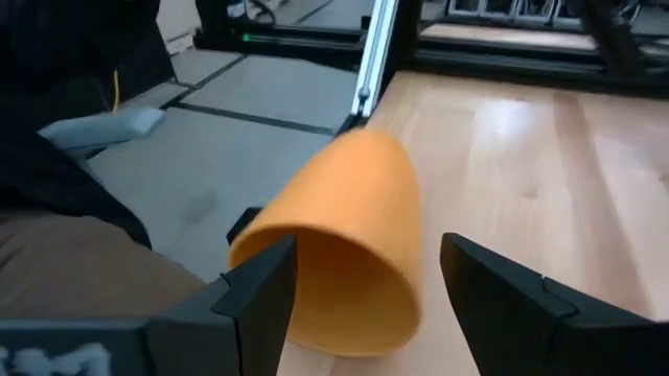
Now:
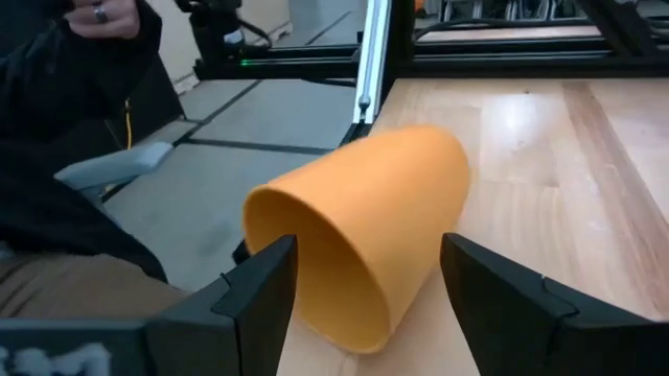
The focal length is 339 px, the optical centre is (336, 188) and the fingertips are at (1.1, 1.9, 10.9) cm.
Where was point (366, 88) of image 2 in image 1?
[367, 80]
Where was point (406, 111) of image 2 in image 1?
[403, 107]
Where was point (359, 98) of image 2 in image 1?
[359, 89]
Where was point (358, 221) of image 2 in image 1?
[356, 224]
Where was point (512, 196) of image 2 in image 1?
[494, 204]
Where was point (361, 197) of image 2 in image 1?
[360, 201]
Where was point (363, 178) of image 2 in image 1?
[363, 181]
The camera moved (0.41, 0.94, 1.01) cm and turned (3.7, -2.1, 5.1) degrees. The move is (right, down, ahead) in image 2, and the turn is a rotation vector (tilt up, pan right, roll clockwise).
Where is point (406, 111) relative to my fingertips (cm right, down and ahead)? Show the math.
Same point in image 1: (403, 107)
Lens distortion: small, but the point shifts too little to triangulate reliably
Estimated depth ≈ 31.8 cm
Right of the camera = (x - centre x) * depth / focal length = (406 - 336) * 31.8 / 339 = 6.6 cm
Down from the camera = (y - centre y) * depth / focal length = (111 - 188) * 31.8 / 339 = -7.2 cm
From the fingertips = (right, down, depth) - fingertips = (6.6, -7.2, 31.8) - (1.1, 1.9, 10.9) = (5.5, -9.1, 20.9) cm
Would closing now pinch that exact spot? no
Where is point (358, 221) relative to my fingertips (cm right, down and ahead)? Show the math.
Same point in image 1: (356, 224)
Lens distortion: small
With the camera's turn undone = (356, 224) rotated by (-3.7, 2.1, -5.1) degrees = (373, 244)
Disparity in y = 244 - 221 = 23 px
Pixels from centre = 244 - 188 = 56 px
Depth = (focal length * move down - pixels from centre * move ahead) / disparity = (339 * 0.94 - 56 * 1.01) / 23 = (318.66 - 56.56) / 23 = 262.1 / 23 = 11.4 cm
Right of the camera = (x - centre x) * depth / focal length = (358 - 336) * 11.4 / 339 = 0.7 cm
Down from the camera = (y - centre y) * depth / focal length = (221 - 188) * 11.4 / 339 = 1.1 cm
From the fingertips = (right, down, depth) - fingertips = (0.7, 1.1, 11.4) - (1.1, 1.9, 10.9) = (-0.4, -0.8, 0.5) cm
Would closing now pinch that exact spot? maybe
